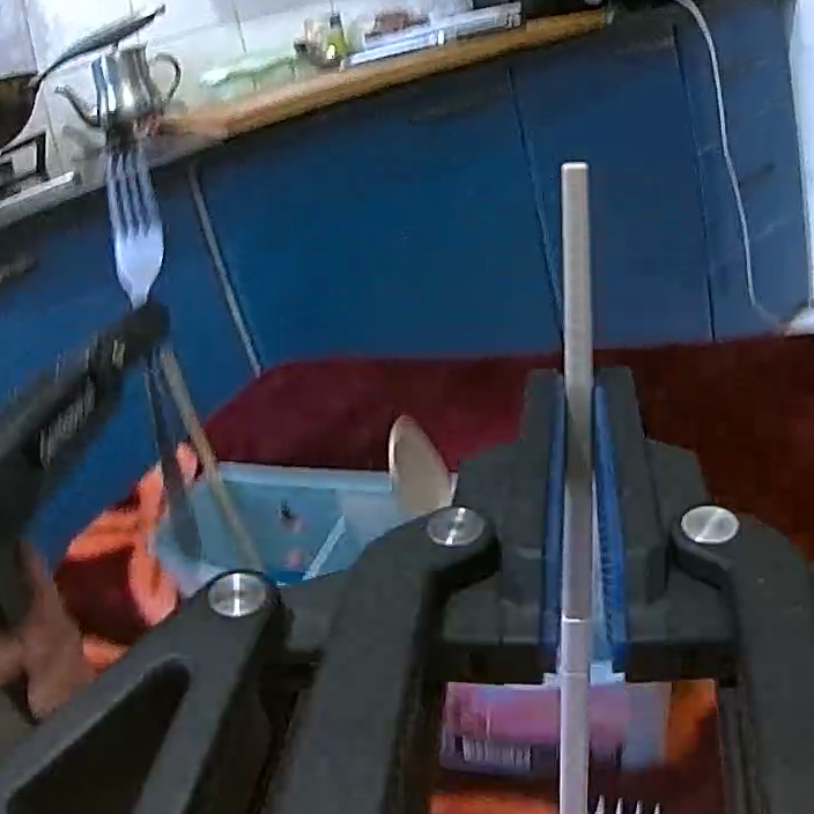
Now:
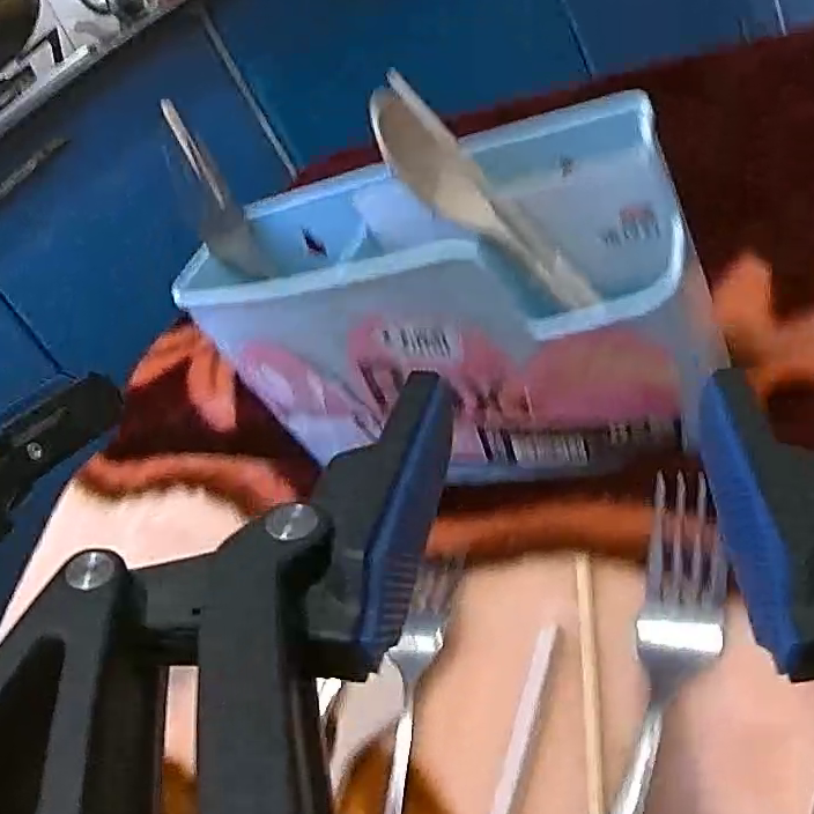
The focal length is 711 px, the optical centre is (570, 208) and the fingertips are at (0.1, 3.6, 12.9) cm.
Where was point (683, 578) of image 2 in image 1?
out of view
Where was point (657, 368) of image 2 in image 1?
[607, 714]
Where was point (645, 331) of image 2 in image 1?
[602, 691]
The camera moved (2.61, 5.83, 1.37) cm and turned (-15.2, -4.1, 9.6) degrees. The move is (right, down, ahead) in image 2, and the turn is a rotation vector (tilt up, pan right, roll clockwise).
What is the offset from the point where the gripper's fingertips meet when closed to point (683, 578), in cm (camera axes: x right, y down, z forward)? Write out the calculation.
Same point in image 1: out of view, so can't triangulate
Depth ~ 19.4 cm
Right of the camera ~ 3.4 cm
Down from the camera ~ 11.2 cm
Offset = (right, down, depth) - fingertips = (3.4, 11.2, 19.4) - (0.1, 3.6, 12.9) = (3.3, 7.6, 6.5) cm
Between the fingers? no
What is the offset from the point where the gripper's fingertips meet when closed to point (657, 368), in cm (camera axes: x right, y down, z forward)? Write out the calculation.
Same point in image 1: (607, 714)
Lens distortion: too large to triangulate
Depth ~ 21.9 cm
Right of the camera = (x - centre x) * depth / focal length = (657 - 570) * 21.9 / 711 = 2.7 cm
Down from the camera = (y - centre y) * depth / focal length = (368 - 208) * 21.9 / 711 = 4.9 cm
Offset = (right, down, depth) - fingertips = (2.7, 4.9, 21.9) - (0.1, 3.6, 12.9) = (2.6, 1.3, 9.0) cm
Between the fingers? no
